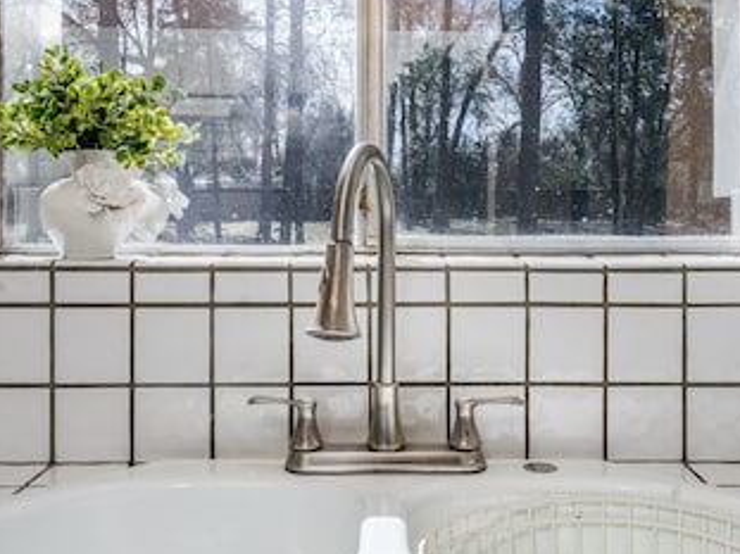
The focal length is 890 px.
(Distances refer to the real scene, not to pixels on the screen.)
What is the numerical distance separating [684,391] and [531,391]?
0.21m

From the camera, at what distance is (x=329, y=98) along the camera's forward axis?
4.52ft

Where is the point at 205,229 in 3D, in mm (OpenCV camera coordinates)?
(-254, -75, 1398)

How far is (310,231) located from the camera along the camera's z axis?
1391mm

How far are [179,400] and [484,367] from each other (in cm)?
42

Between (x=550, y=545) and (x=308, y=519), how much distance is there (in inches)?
11.7

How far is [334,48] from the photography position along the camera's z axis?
1.37 meters

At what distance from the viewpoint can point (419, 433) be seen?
1239 mm

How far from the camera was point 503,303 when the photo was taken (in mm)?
1227

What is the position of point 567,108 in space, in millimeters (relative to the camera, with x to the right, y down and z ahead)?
(309, -264, 1360)

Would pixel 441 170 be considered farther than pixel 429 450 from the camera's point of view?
Yes

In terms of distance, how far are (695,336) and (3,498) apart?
92 cm

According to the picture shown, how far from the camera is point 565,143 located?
1.37 meters

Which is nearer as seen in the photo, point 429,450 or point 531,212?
point 429,450

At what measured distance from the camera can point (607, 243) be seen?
1.37 meters

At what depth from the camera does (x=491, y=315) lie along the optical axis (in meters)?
1.23

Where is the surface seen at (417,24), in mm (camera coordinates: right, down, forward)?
(75, -391, 1357)

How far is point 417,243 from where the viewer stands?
1370 mm

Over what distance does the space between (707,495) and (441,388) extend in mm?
370

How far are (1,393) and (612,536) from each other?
2.75 ft
